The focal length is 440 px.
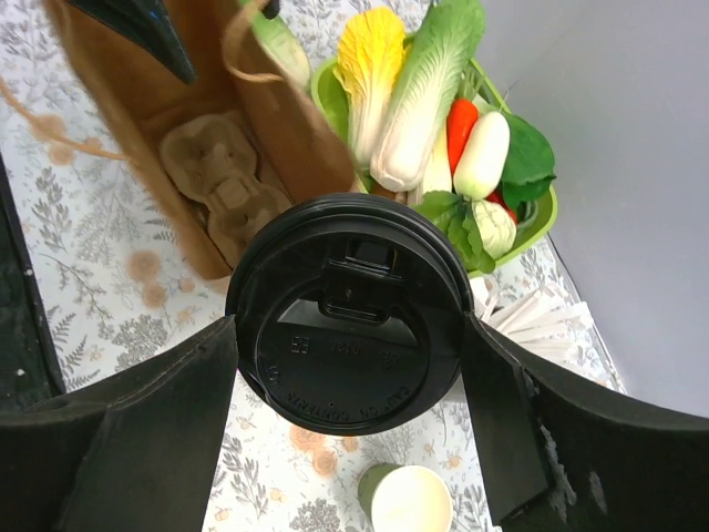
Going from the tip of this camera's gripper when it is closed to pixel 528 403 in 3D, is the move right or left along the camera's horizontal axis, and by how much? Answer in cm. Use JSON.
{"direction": "right", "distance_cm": 3.7}

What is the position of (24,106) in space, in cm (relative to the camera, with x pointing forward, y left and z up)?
(54.3, 41.7, 20.7)

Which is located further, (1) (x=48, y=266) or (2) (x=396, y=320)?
(1) (x=48, y=266)

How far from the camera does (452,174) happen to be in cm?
57.4

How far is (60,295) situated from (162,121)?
238mm

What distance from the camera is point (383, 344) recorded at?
0.145 metres

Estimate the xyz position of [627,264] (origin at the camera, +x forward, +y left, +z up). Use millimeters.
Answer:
(623, -394, 9)

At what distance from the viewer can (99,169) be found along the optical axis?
549 mm

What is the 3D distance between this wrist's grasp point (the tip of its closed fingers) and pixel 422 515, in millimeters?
387

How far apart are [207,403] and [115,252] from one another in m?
0.492

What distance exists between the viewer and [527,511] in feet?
0.296

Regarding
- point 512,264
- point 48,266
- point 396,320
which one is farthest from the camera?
point 512,264

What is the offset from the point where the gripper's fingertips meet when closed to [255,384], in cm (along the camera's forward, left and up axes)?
(0.5, 3.4, -2.1)

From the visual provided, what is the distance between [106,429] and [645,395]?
0.783m

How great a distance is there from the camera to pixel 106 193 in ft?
1.786

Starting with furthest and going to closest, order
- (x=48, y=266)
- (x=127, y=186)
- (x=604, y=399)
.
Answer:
(x=127, y=186)
(x=48, y=266)
(x=604, y=399)

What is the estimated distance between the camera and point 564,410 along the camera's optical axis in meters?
0.076

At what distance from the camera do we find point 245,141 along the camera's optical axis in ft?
1.863

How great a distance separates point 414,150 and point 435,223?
0.301 ft

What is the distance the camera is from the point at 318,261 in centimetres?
13.5

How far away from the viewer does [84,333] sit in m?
0.499

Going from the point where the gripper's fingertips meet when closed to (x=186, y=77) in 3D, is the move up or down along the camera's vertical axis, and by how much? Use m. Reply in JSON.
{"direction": "up", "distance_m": 0.131}

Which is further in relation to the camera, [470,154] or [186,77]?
[470,154]

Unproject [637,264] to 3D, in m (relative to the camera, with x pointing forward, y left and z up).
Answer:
(0.610, -0.400, 0.009)

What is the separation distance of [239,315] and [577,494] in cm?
10.5

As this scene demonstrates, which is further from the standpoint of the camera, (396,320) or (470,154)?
(470,154)

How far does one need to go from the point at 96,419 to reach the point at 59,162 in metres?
0.597
